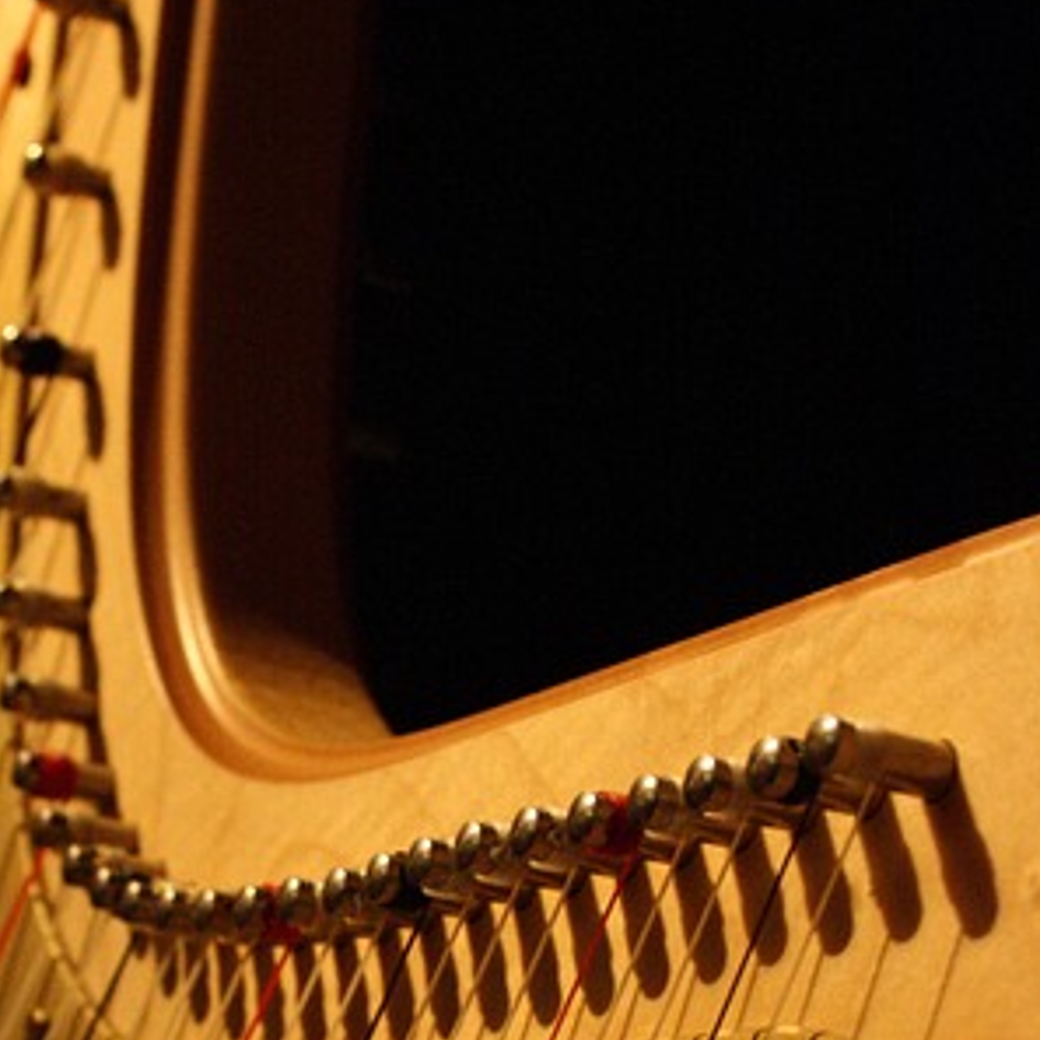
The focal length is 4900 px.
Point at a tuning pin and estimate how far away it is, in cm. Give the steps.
Location: (877, 761)
Edge pixels: (803, 747), (954, 775)
Size in pixels = sqrt((954 - 803)**2 + (775 - 747)**2) = 154 px
Real size ~ 2.2 cm
Distance = focal length * real size / size in pixels = 4900 * 2.2 / 154 = 70.0 cm
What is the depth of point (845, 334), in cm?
100.9
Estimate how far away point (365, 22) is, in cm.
101.0
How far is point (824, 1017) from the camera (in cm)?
71.4
